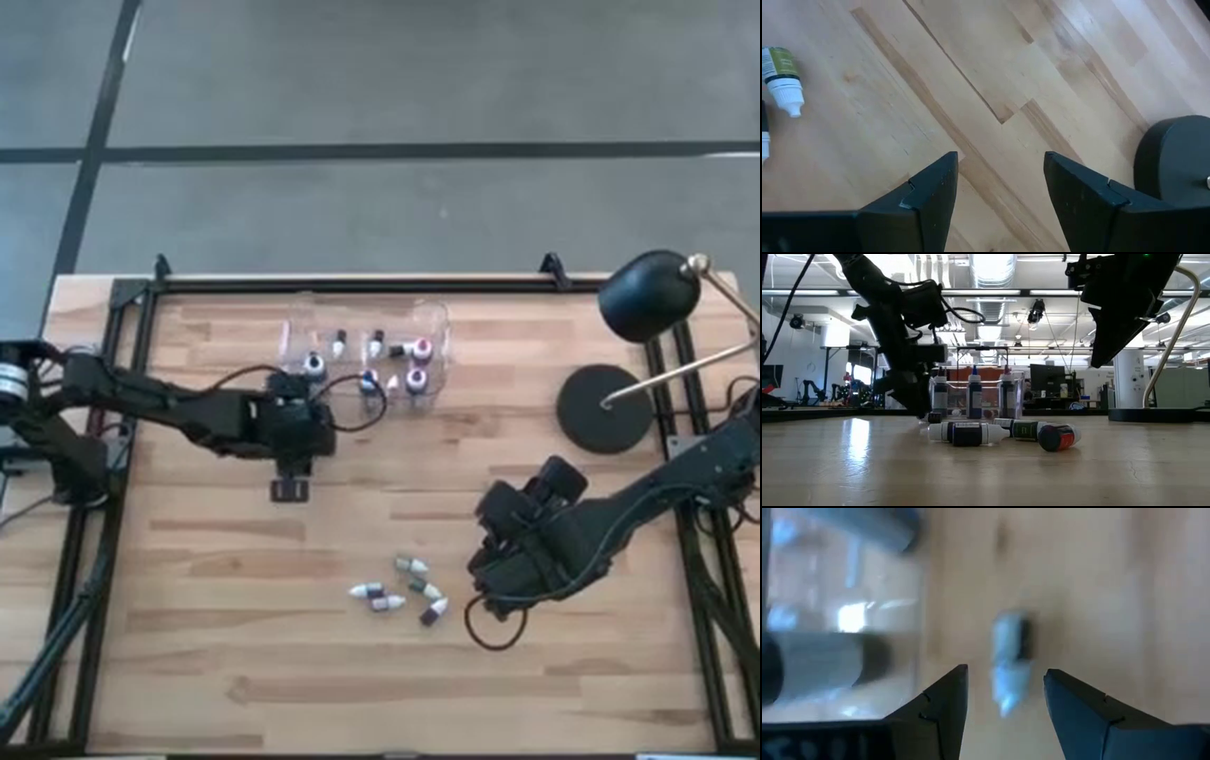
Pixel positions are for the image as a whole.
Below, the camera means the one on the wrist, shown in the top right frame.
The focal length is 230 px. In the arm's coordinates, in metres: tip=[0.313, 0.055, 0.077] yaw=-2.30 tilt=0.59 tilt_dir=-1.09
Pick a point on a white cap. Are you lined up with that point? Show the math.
White cap: pixel (789, 97)
Where the gripper would land: (973, 166)
Offset right in the image ≈ -0.131 m
Offset up in the image ≈ 0.046 m
Image right, in the arm's axes = (cos(yaw), sin(yaw)) = (cos(-2.30), sin(-2.30)) = (-0.666, -0.746)
Image up, in the arm's axes = (-sin(yaw), cos(yaw)) = (0.746, -0.666)
Move = offset right × image right + offset up × image up = -0.131 × (-0.666, -0.746) + 0.046 × (0.746, -0.666) = (0.122, 0.067) m
New position = tip + move = (0.313, 0.055) + (0.122, 0.067) = (0.435, 0.122) m
Length of the move = √(0.122² + 0.067²) = 0.139 m
Lined up (within 0.02 m)? 0.139 ≥ 0.02, so no
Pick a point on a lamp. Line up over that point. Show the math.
Lamp: pixel (1175, 164)
Where the gripper would land: (973, 166)
Offset right in the image ≈ 0.206 m
Offset up in the image ≈ 0.002 m
Image right, in the arm's axes = (cos(yaw), sin(yaw)) = (cos(-2.30), sin(-2.30)) = (-0.666, -0.746)
Image up, in the arm's axes = (-sin(yaw), cos(yaw)) = (0.746, -0.666)
Move = offset right × image right + offset up × image up = 0.206 × (-0.666, -0.746) + 0.002 × (0.746, -0.666) = (-0.136, -0.155) m
New position = tip + move = (0.313, 0.055) + (-0.136, -0.155) = (0.177, -0.100) m
Length of the move = √((-0.136)² + (-0.155)²) = 0.206 m
Lined up before moving (within 0.02 m)? 0.206 ≥ 0.02, so no
